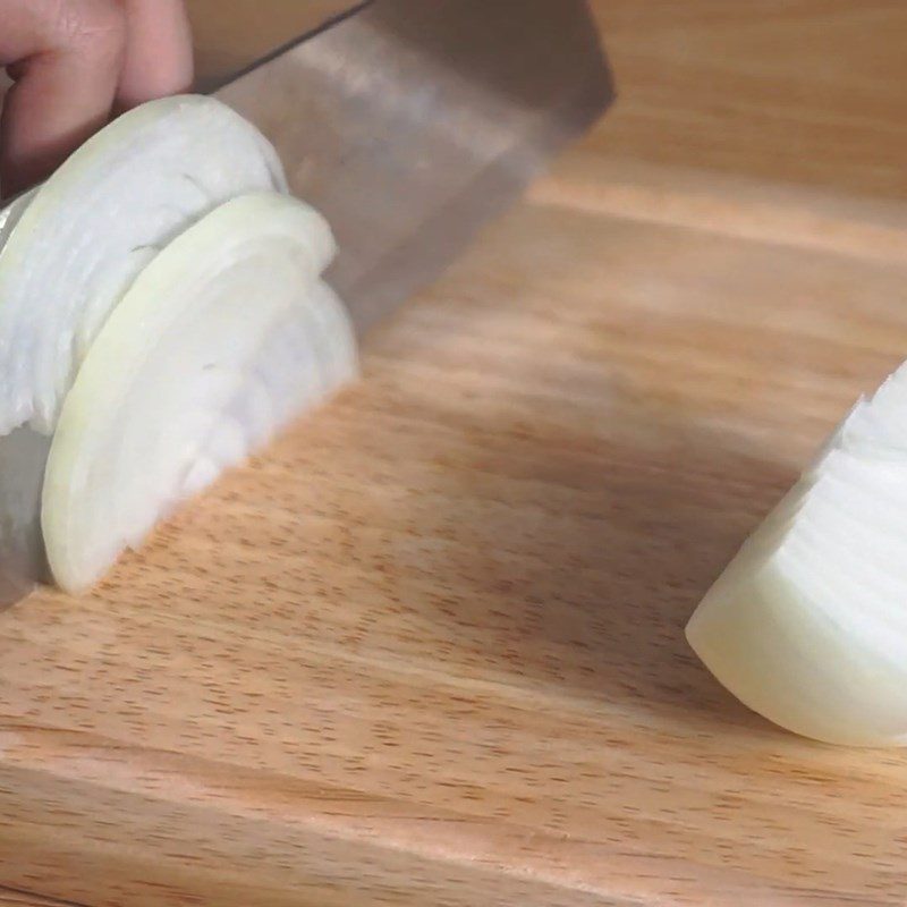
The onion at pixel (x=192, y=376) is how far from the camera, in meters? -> Around 0.329 meters.
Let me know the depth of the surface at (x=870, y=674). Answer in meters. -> I'd say 0.276 meters.
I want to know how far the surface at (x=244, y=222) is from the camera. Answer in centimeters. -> It's about 32.2 centimeters away.
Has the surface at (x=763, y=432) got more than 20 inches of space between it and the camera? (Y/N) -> N
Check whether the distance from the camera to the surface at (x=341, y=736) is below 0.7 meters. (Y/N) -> Y
